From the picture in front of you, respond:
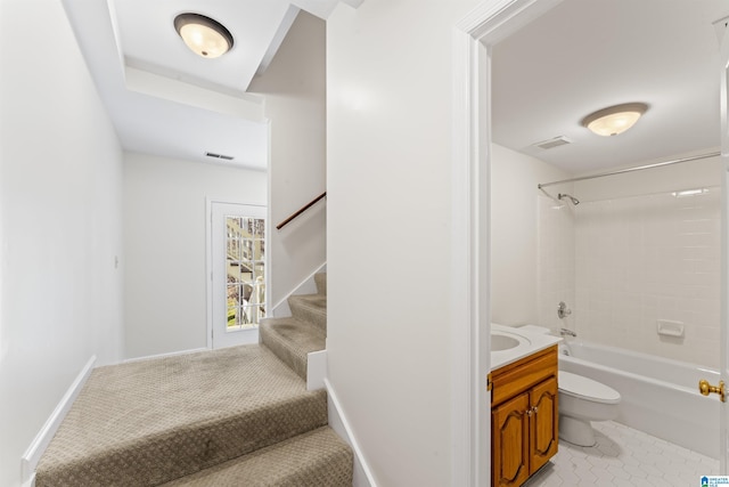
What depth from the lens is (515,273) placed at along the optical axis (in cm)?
285

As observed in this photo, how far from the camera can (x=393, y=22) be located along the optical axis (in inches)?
48.8

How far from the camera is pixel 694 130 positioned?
7.83 ft

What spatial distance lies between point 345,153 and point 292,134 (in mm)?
1439

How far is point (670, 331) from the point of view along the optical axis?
285cm

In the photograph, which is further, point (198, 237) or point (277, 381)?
point (198, 237)

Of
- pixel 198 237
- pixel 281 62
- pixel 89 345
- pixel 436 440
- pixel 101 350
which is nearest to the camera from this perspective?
pixel 436 440

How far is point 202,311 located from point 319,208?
2112 millimetres

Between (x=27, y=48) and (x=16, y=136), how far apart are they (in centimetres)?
33

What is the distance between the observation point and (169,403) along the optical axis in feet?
4.89

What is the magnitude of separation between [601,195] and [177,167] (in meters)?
4.81

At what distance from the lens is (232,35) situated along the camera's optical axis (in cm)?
187

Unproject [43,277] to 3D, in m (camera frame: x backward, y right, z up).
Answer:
(-1.19, -1.24, -0.13)

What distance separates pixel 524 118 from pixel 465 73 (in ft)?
5.38

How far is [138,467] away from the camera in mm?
1205

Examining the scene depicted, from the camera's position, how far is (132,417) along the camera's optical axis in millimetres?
1364

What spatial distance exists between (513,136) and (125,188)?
394cm

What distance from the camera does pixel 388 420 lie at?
1262mm

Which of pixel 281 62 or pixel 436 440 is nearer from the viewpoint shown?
pixel 436 440

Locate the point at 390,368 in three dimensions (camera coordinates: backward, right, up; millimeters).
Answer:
(-1245, 104, -506)

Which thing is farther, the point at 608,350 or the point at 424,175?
the point at 608,350

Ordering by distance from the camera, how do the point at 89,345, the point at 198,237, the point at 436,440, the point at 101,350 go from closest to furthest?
the point at 436,440 → the point at 89,345 → the point at 101,350 → the point at 198,237

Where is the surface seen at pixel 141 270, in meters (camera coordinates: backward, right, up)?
(-3.44, -2.48, -0.30)
